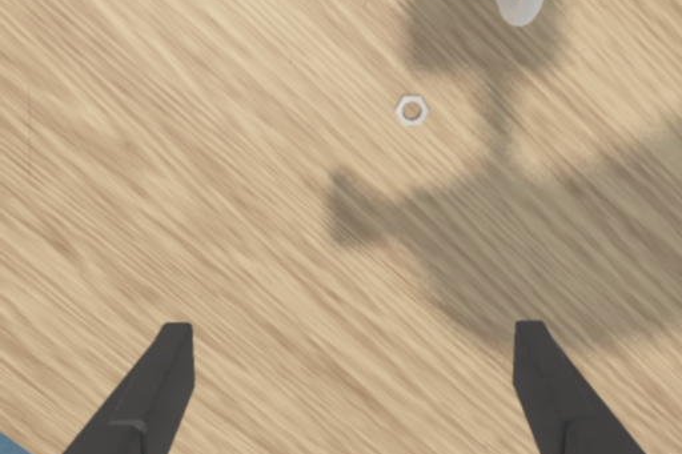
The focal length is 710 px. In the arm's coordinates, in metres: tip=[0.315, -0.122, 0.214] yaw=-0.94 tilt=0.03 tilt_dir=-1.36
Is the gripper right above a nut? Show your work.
Nut: at (418, 116)
Spot straight below the gripper: (342, 128)
Error right in the image ≈ 0.042 m
Error up in the image ≈ 0.008 m
Image right, in the arm's axes = (cos(yaw), sin(yaw)) = (cos(-0.94), sin(-0.94)) = (0.590, -0.808)
Image up, in the arm's axes = (-sin(yaw), cos(yaw)) = (0.808, 0.590)
Move = error right × image right + error up × image up = 0.042 × (0.590, -0.808) + 0.008 × (0.808, 0.590) = (0.031, -0.029) m
Target = tip + move = (0.315, -0.122) + (0.031, -0.029) = (0.346, -0.151) m
Length of the move = √(0.031² + (-0.029)²) = 0.042 m
Lined up (within 0.02 m)? 0.042 ≥ 0.02, so no
